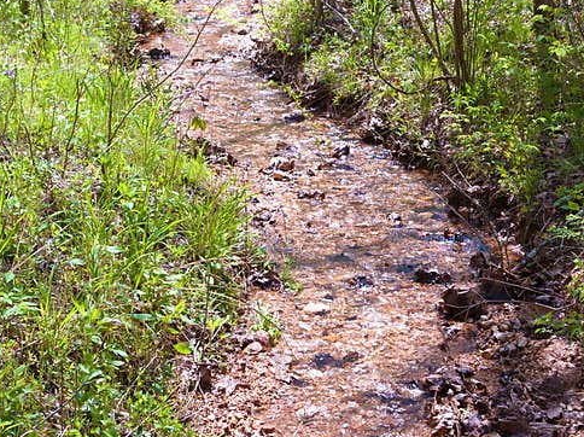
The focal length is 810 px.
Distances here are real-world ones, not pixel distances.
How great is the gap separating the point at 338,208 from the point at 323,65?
302 centimetres

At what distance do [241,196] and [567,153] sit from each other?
2.37m

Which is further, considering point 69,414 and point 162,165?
point 162,165

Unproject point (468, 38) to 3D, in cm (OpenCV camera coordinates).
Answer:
(159, -163, 722)

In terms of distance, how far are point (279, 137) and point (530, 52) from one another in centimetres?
245

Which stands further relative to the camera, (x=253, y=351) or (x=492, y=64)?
(x=492, y=64)

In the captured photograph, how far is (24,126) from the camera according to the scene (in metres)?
5.37

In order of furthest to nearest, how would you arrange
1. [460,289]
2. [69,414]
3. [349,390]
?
[460,289]
[349,390]
[69,414]

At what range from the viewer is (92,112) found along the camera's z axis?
6.06 metres

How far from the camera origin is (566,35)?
6305 mm

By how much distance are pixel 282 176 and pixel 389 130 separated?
4.20 ft

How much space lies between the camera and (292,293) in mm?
5170

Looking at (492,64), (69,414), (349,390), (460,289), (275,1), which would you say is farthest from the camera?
(275,1)

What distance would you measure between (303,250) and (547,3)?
3.34 m

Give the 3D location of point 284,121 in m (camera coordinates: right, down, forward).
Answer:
(-0.08, -1.01, 8.30)

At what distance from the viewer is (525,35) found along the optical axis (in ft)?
23.6

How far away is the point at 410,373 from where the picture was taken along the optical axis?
172 inches

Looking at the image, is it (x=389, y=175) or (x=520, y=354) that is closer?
(x=520, y=354)

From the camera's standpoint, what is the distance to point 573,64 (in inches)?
239

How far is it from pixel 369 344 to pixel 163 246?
137cm

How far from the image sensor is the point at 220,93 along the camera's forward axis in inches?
361

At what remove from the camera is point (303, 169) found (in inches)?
279

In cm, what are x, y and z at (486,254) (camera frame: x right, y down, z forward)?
(132, 24, 555)
